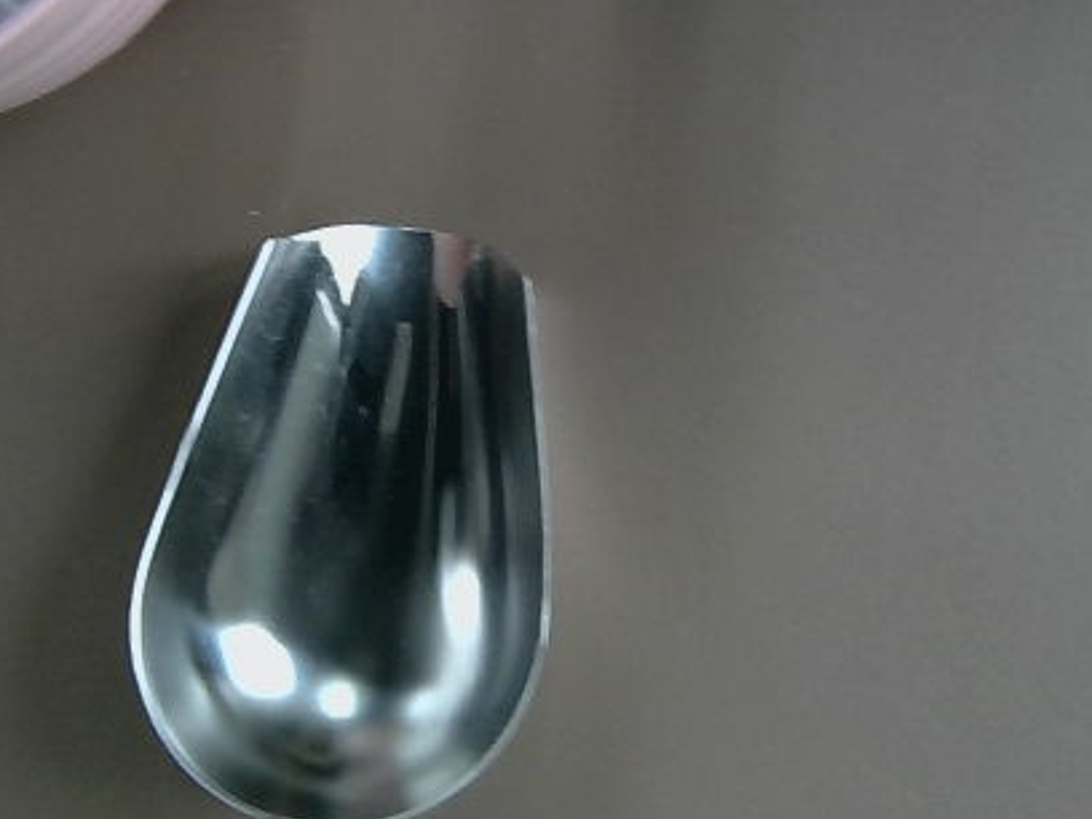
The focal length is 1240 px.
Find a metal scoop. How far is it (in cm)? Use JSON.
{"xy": [343, 590], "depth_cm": 30.7}
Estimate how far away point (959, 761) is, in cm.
30.5
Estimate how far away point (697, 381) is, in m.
0.32
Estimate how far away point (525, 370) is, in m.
0.30
